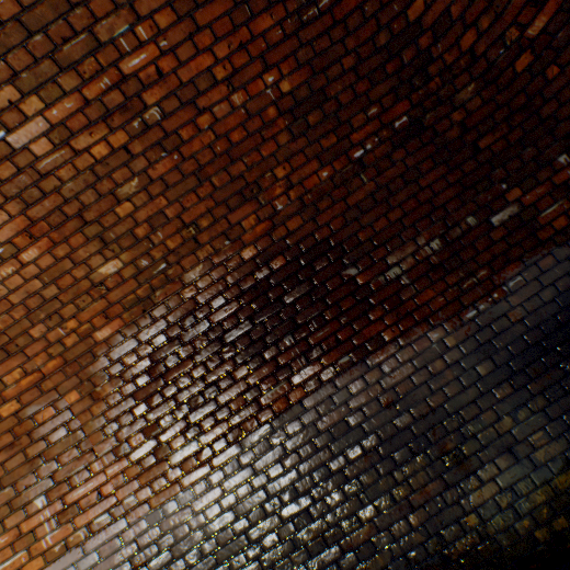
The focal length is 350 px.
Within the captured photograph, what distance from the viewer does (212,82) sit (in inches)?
95.5

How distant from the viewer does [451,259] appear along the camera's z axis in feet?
8.54

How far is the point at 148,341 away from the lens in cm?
279

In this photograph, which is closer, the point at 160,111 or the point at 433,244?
the point at 160,111

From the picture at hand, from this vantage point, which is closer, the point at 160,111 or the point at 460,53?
the point at 160,111

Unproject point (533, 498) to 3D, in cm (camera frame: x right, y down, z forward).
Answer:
(163, 140, 215)

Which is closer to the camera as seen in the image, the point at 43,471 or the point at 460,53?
the point at 460,53

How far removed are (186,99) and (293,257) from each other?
128 cm

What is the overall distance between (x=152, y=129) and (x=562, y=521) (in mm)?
3704

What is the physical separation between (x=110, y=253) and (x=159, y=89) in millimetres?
1180

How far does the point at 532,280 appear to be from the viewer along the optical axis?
2.47 m

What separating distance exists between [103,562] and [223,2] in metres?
3.88

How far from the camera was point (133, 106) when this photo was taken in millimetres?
2373

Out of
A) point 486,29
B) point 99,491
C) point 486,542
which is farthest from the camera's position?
point 99,491

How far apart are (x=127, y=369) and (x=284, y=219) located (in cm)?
170

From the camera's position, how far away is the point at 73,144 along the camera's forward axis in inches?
93.8

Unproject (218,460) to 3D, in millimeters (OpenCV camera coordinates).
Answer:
(-488, 1315, 2592)

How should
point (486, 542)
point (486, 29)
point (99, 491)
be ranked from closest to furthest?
point (486, 542) < point (486, 29) < point (99, 491)

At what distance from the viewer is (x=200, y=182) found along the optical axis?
8.65 ft

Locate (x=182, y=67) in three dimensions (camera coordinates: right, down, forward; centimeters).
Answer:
(-64, -138, 234)

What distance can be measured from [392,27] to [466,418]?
9.14 ft

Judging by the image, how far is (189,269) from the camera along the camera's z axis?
9.05 feet

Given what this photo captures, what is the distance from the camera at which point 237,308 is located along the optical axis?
9.06ft
